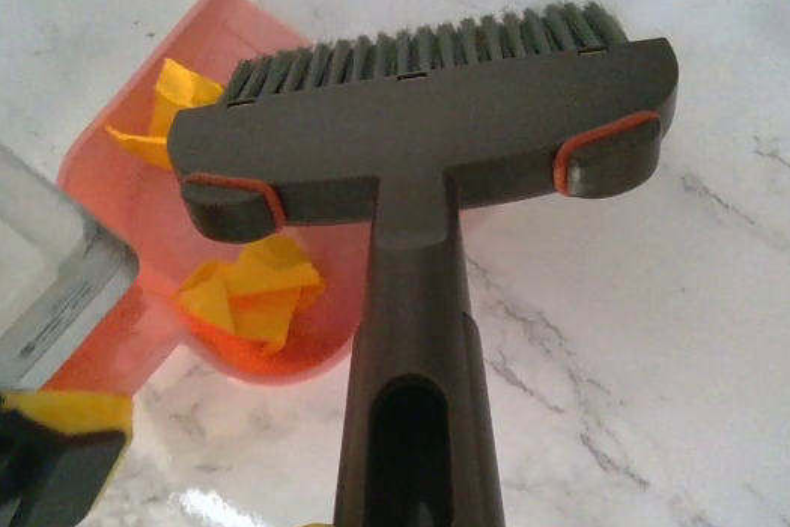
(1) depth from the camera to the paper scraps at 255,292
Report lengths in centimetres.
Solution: 21.6 centimetres
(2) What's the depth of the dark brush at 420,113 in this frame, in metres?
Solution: 0.157 metres
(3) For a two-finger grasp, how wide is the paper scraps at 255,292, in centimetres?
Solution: 3.7 centimetres
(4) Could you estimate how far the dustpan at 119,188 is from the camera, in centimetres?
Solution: 25.1 centimetres
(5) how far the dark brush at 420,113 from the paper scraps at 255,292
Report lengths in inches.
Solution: 3.8 inches
